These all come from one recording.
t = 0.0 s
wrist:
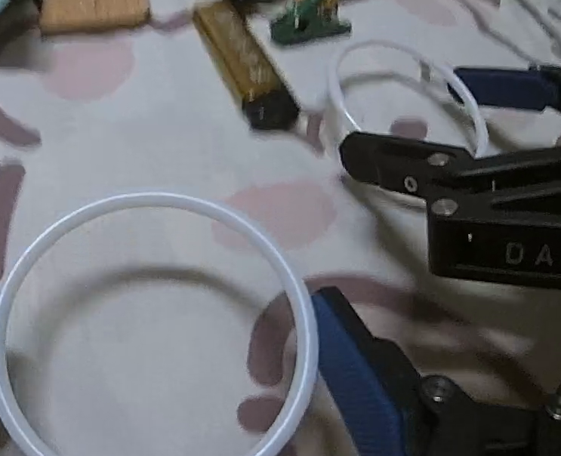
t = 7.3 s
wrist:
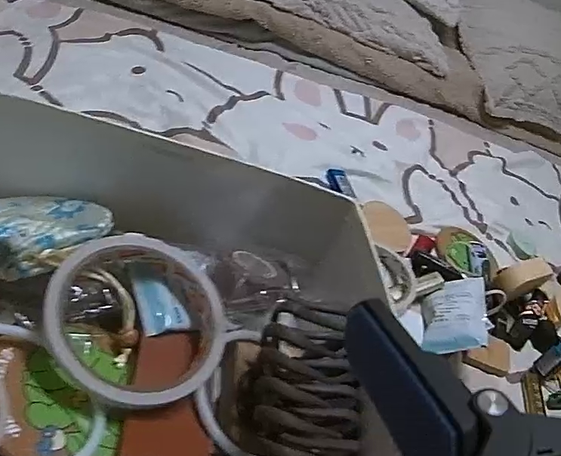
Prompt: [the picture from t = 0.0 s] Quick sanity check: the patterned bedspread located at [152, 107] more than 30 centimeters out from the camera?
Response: No.

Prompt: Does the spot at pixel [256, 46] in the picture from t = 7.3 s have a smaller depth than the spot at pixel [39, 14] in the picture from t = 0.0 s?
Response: No.

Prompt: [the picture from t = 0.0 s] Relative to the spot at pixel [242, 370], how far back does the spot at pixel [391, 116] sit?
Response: 8 centimeters.

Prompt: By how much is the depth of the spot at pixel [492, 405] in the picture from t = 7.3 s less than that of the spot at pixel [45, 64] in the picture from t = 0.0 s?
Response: 10 centimeters.

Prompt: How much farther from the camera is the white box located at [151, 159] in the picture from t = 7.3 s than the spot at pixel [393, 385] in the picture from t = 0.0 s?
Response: 20 centimeters.

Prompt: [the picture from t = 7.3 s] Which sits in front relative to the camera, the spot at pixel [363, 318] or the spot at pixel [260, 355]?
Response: The spot at pixel [363, 318].

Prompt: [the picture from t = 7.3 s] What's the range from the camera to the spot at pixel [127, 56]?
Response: 58 centimeters.

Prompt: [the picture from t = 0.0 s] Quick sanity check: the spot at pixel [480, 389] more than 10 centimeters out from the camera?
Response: Yes.

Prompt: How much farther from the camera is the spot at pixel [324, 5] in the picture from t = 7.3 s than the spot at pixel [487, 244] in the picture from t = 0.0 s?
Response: 68 centimeters.

